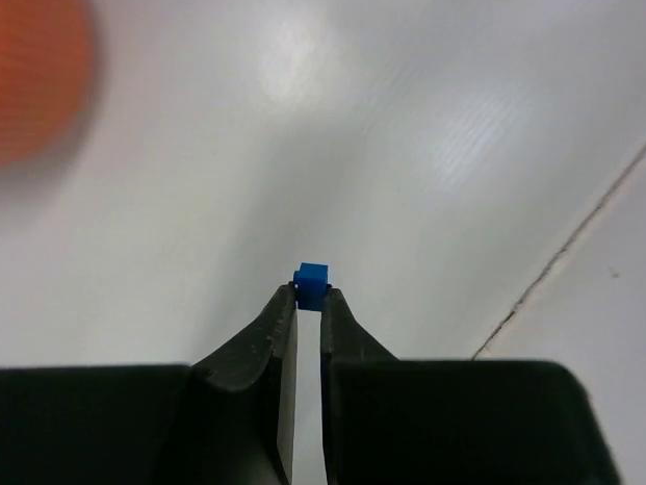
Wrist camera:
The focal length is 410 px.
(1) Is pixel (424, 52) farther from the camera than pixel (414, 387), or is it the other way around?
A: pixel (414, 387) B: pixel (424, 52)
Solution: B
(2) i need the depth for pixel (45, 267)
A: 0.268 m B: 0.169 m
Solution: A
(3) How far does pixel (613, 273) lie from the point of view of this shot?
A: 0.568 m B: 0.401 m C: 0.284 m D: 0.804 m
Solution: C
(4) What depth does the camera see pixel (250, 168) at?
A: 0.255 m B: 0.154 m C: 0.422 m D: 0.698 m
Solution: A
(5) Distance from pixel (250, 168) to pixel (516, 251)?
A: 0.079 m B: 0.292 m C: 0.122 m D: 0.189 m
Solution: D
